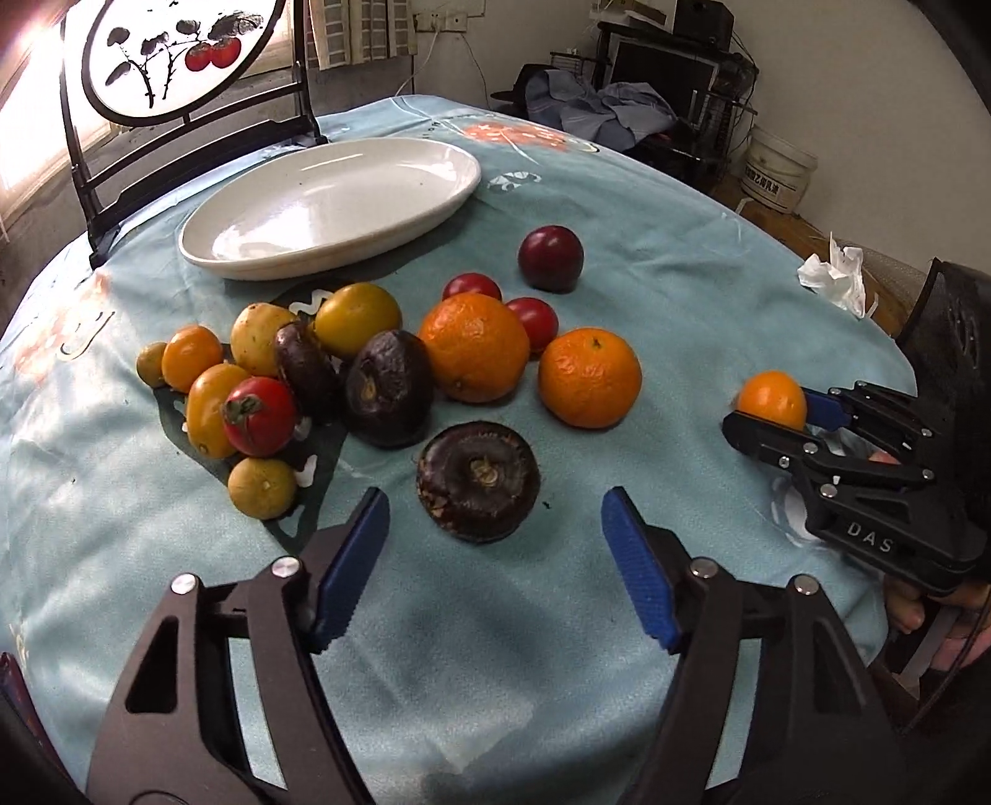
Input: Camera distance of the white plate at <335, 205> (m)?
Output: 0.276 m
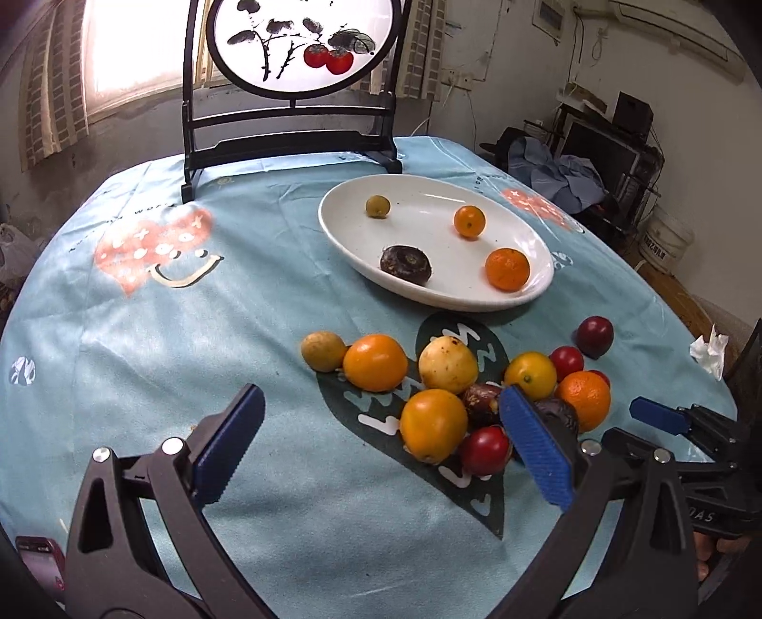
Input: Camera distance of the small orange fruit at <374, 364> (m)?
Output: 0.169 m
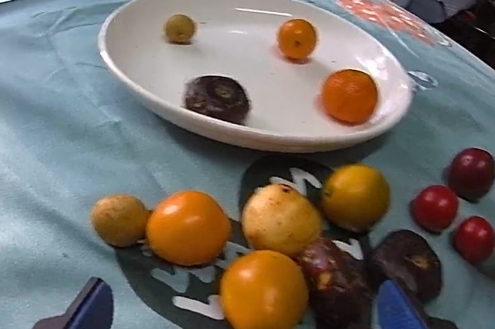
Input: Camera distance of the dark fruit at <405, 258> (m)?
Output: 0.184 m
